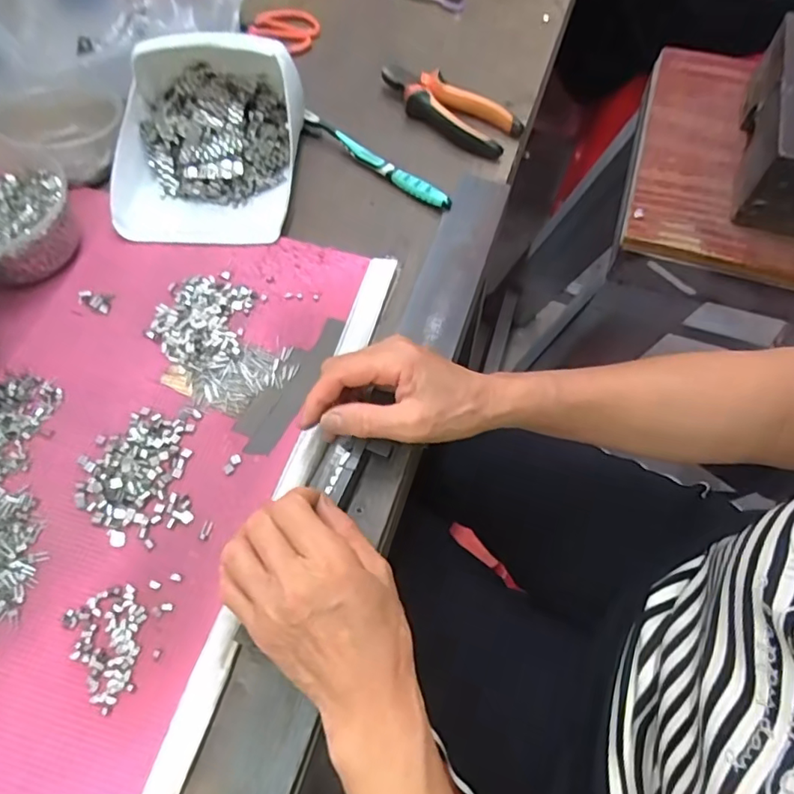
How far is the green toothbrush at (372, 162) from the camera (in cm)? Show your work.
Opposite edges: (304, 120), (450, 208)
Real size across the line of sight ≈ 16.0 cm
Size in the image = √((450 − 304)² + (208 − 120)²) = 170 px
Focal length ≈ 560 px
Depth = focal length × real size ÷ size in the image = 560 × 16.0 ÷ 170 = 52.7 cm
